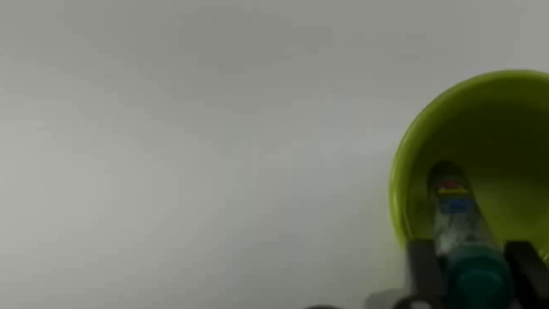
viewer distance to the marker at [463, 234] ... 158 millimeters
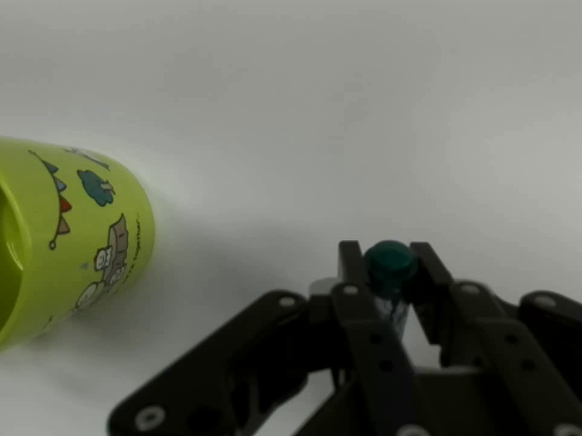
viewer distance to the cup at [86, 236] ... 177 millimeters
